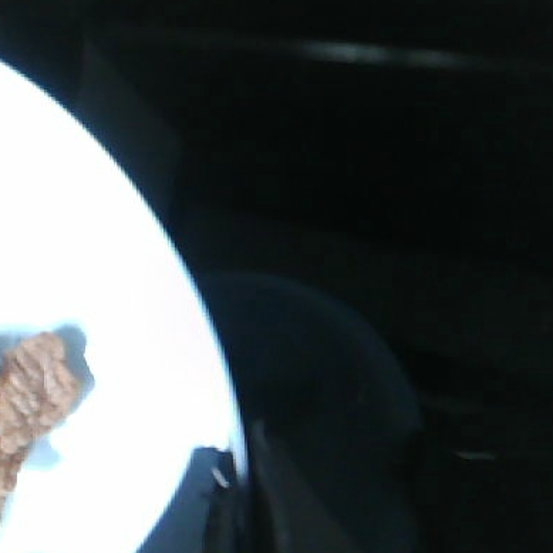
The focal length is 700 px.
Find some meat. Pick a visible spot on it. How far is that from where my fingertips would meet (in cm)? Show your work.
Where the fingertips would meet: at (246, 498), depth ≈ 11.7 cm
Meat: at (39, 390), depth ≈ 14.0 cm
Forward = object depth − fingertip depth = 14.0 − 11.7 = 2.3 cm
Right of the fingertips ≈ -4.1 cm
Down from the fingertips ≈ -1.5 cm
Total distance = √(forward² + right² + down²) = √(2.3² + (-4.1)² + (-1.5)²) = 4.9 cm
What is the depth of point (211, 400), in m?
0.116
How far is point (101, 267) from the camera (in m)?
0.133
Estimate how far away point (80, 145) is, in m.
0.123
